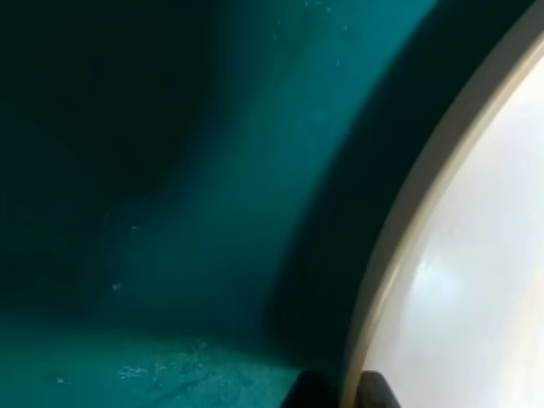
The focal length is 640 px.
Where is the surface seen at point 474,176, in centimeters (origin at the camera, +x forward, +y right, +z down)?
(8.7, 2.8, -0.4)

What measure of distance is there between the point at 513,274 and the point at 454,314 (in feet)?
0.036

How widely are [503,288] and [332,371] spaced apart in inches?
1.20

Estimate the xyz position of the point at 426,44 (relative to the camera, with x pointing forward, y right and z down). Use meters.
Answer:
(0.080, 0.020, -0.021)

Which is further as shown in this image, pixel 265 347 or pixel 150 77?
pixel 265 347

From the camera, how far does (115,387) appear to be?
0.102m

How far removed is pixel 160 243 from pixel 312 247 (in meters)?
0.021

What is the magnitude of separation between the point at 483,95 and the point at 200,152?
0.038 m

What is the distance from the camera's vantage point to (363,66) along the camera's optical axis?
0.268ft

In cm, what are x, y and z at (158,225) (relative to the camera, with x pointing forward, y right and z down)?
(9.0, -1.5, 0.3)

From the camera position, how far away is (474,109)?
8.3cm

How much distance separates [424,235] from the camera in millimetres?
90

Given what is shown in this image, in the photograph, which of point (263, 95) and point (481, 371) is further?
point (481, 371)

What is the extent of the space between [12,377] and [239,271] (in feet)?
0.118

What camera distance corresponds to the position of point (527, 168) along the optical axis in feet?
0.291

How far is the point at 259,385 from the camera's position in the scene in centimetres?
10.6

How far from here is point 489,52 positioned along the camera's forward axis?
81 millimetres

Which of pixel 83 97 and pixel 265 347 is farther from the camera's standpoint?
pixel 265 347

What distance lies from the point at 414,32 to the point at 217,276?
44 millimetres

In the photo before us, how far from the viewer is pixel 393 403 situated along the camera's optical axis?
0.268ft

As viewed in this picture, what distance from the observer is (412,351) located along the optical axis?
0.099 m
